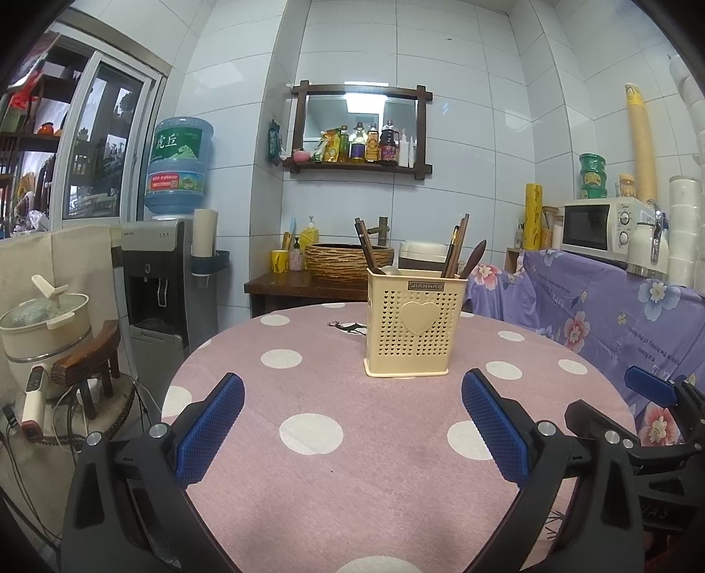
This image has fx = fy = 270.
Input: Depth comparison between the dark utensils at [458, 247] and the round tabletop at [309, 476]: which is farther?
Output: the dark utensils
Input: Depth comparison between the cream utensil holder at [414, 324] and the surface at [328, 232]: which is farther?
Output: the surface at [328, 232]
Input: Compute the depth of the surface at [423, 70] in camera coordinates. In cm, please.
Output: approx. 114.7cm
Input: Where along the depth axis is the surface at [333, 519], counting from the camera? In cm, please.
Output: approx. 15.9cm
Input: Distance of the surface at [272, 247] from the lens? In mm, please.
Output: approx. 1297mm
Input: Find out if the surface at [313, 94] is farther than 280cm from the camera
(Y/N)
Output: N
